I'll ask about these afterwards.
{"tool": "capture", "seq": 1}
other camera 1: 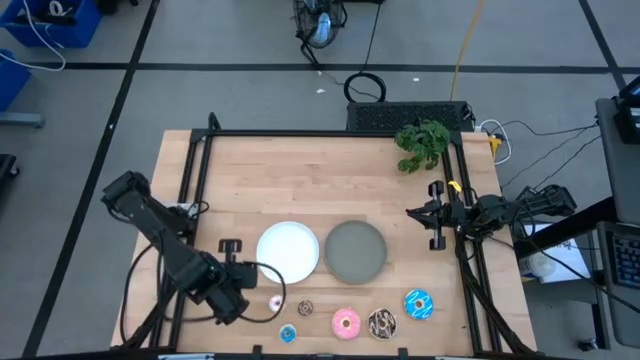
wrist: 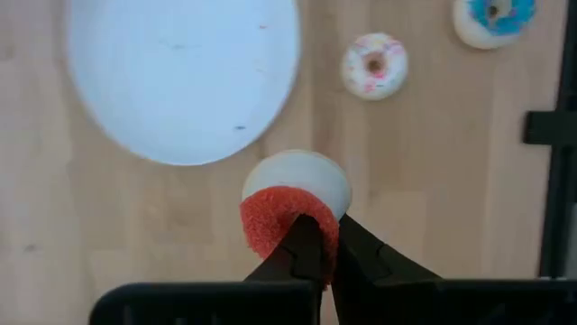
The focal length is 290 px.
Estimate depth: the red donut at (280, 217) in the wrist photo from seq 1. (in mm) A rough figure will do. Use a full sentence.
The camera sees the red donut at (280, 217) in the wrist photo from seq 1 at a depth of 95 millimetres.

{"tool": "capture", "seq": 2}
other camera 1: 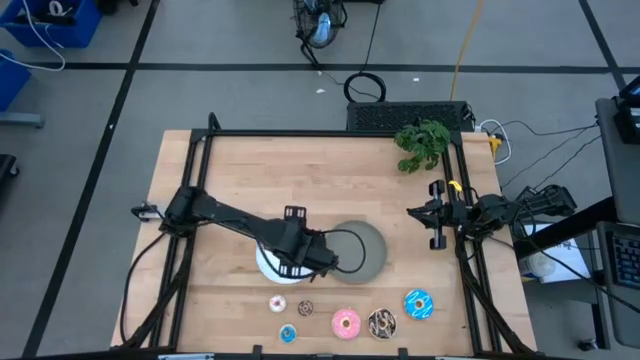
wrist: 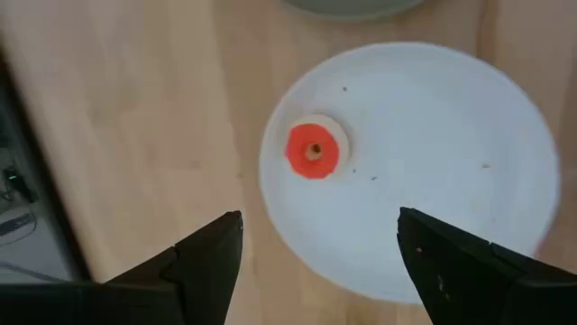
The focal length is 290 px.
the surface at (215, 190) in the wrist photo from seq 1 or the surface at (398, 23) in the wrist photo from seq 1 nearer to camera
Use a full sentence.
The nearer to the camera, of the surface at (215, 190) in the wrist photo from seq 1 and the surface at (398, 23) in the wrist photo from seq 1, is the surface at (398, 23) in the wrist photo from seq 1.

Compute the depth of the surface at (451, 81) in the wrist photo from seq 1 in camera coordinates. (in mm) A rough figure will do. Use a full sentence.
In camera coordinates, the surface at (451, 81) in the wrist photo from seq 1 has a depth of 230 millimetres.

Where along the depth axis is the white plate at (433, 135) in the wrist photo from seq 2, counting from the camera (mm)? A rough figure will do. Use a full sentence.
The distance from the camera to the white plate at (433, 135) in the wrist photo from seq 2 comes out to 204 millimetres.

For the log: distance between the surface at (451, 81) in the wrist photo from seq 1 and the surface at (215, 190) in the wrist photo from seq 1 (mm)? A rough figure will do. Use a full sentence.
The surface at (215, 190) in the wrist photo from seq 1 lies at a distance from the surface at (451, 81) in the wrist photo from seq 1 of about 220 millimetres.

